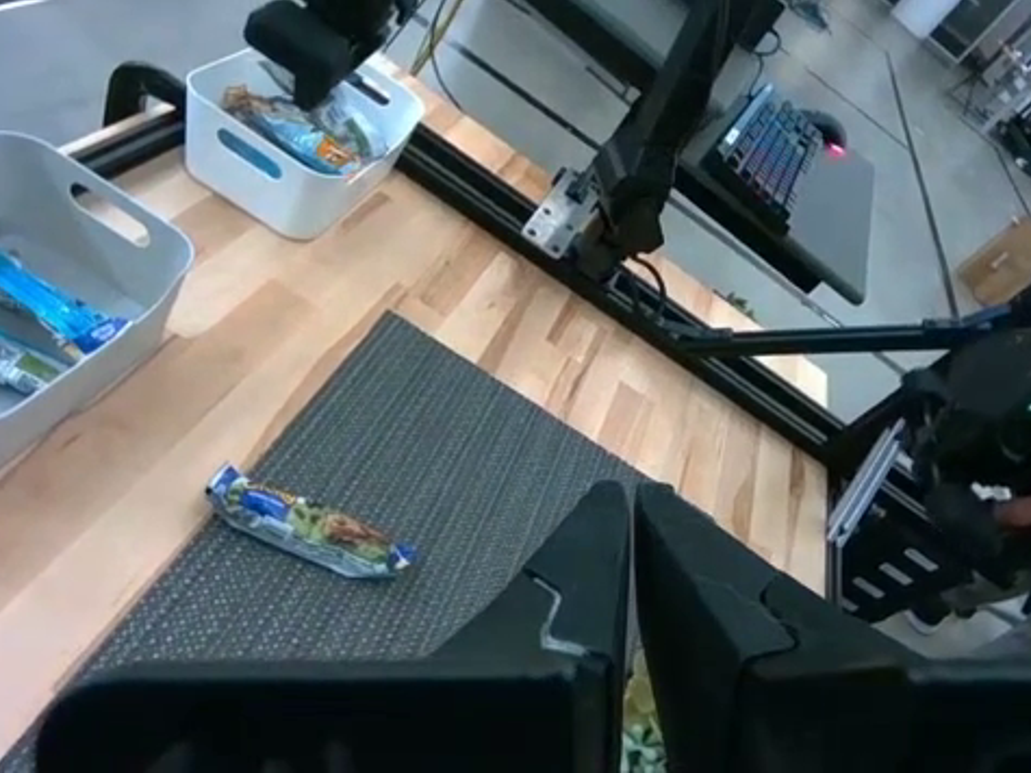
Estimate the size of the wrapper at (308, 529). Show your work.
Physical size ≈ 13.1 cm
Opposite edges: (207, 486), (403, 570)
Size in the image = √((403 − 207)² + (570 − 486)²) = 213 px
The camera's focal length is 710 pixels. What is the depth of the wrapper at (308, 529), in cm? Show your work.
Distance = focal length × physical size ÷ size in the image = 710 × 13.1 ÷ 213 = 43.7 cm
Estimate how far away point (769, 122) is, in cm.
114.3
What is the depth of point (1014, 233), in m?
3.68
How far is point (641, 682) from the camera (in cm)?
48.1
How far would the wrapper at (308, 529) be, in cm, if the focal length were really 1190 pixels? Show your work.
Distance = focal length × physical size ÷ size in the image = 1190 × 13.1 ÷ 213 = 73.2 cm
